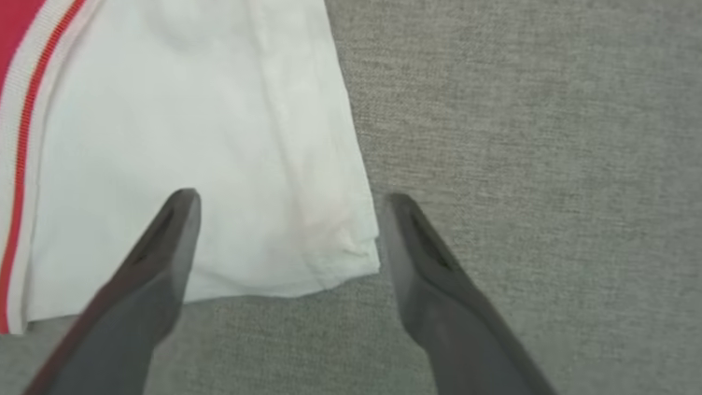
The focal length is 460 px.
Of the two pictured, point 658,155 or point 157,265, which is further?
point 658,155

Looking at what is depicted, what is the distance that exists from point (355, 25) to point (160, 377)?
13.0 centimetres

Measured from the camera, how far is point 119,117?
5.28 inches

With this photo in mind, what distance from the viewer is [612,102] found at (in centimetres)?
15.3

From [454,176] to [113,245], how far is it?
110 mm

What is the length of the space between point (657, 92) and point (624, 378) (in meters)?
0.09

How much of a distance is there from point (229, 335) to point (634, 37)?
0.521 ft

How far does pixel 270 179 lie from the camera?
0.459 ft

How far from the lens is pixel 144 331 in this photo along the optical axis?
2.79 inches

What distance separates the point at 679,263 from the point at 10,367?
8.61 inches

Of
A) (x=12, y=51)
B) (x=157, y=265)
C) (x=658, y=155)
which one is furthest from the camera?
(x=658, y=155)

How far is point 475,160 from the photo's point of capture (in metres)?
0.15

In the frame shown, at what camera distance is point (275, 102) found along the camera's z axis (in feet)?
0.45

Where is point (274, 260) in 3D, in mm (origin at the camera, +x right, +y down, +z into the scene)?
(-24, 20, 142)

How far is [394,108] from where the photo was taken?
145 mm

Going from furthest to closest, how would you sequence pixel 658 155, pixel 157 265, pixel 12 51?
pixel 658 155, pixel 12 51, pixel 157 265

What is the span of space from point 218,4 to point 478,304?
0.364 ft

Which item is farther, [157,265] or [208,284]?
[208,284]

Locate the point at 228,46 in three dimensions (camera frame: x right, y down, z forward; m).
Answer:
(-0.038, -0.047, 0.135)

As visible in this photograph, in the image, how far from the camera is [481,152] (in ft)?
0.49

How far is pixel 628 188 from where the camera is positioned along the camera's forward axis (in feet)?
0.51

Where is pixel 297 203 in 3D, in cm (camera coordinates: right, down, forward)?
(-1.7, 0.2, 14.1)

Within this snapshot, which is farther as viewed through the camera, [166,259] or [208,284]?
[208,284]
